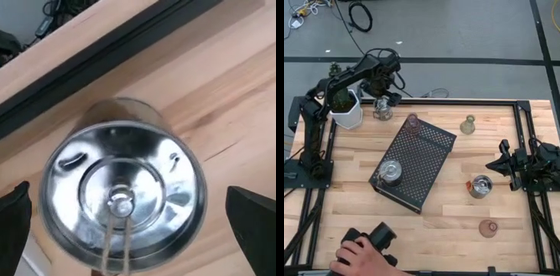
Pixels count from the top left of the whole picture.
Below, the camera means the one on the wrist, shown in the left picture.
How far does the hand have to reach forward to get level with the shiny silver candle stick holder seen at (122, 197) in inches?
0.2 inches
